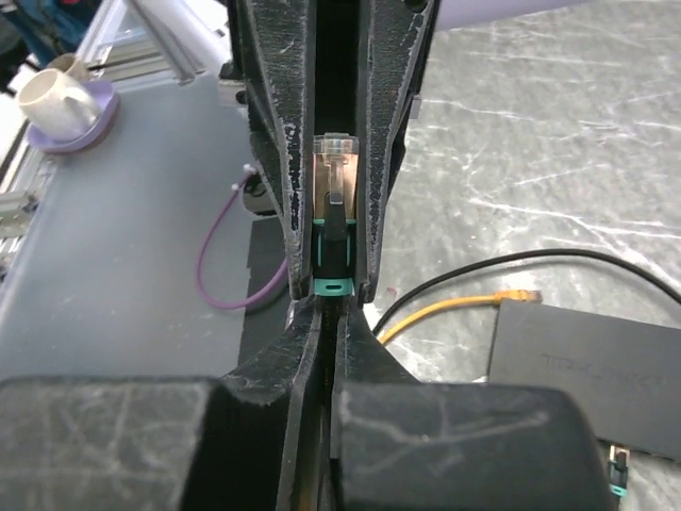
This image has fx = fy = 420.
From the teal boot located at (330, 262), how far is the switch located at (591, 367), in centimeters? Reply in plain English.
The Euclidean distance from the teal boot located at (330, 262) to the switch located at (591, 367) measures 31.0 centimeters.
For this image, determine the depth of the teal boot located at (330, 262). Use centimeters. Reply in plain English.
From the viewpoint of this photo, the teal boot located at (330, 262) is 11.4 centimeters away.
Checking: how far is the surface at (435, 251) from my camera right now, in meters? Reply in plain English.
In camera coordinates, the surface at (435, 251) has a depth of 0.445 meters.
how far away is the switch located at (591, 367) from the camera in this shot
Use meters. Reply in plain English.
The camera sees the switch located at (591, 367) at a depth of 0.333 meters.
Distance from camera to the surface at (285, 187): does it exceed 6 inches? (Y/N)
N.
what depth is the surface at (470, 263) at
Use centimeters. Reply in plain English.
The surface at (470, 263) sits 42.9 centimeters from the camera.
